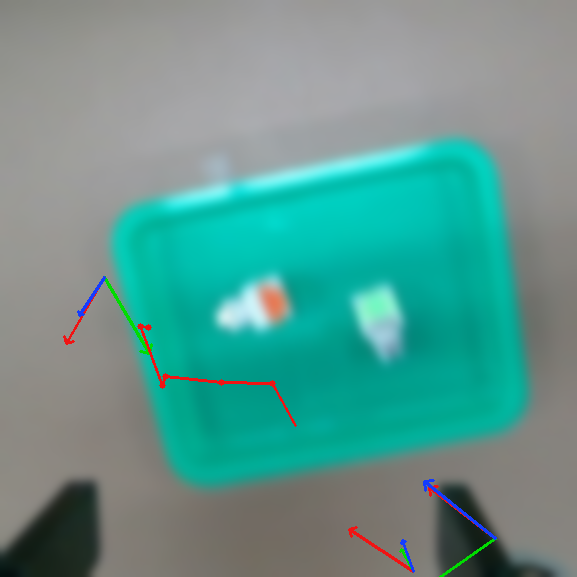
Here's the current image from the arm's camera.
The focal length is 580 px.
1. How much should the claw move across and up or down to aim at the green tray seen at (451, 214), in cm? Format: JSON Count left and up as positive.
{"left_cm": -13.8, "up_cm": 8.8}
